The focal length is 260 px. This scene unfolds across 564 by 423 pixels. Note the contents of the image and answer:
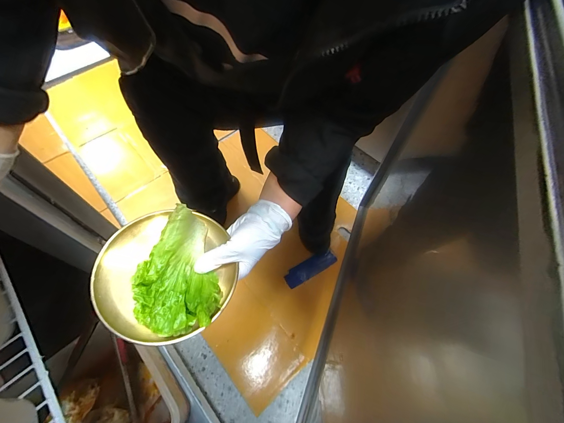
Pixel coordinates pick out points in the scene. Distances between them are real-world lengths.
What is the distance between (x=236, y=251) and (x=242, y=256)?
11mm

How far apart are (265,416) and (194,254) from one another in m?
0.52

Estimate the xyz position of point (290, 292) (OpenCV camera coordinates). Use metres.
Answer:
(0.026, 0.239, 0.776)

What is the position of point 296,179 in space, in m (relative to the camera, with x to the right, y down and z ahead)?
(0.020, -0.043, 0.362)

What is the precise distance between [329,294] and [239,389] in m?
0.34

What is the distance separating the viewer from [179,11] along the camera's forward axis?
0.689 ft

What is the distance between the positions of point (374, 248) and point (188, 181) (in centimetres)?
58.9

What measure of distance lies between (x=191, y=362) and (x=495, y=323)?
665 mm

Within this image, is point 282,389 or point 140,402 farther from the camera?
point 282,389

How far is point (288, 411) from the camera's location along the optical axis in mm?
630

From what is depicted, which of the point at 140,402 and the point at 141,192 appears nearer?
the point at 140,402

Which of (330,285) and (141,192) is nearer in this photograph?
(330,285)

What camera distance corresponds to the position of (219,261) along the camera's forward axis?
340 millimetres

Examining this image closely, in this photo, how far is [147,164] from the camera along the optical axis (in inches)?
40.82

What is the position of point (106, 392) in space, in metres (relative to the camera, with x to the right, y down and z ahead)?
(-0.342, 0.353, 0.515)

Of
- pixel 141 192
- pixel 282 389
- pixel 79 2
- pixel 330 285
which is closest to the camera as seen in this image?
pixel 79 2

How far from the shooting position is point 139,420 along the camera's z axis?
0.49 m

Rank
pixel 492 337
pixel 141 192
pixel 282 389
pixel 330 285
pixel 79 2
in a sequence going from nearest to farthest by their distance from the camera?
pixel 79 2 < pixel 492 337 < pixel 282 389 < pixel 330 285 < pixel 141 192

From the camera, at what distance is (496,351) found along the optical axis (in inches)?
12.65

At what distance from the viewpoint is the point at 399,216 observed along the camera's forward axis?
2.595ft

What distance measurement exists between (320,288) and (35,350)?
0.62 m

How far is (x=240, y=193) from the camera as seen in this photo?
103.0 cm

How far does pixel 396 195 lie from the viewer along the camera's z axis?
0.78 m
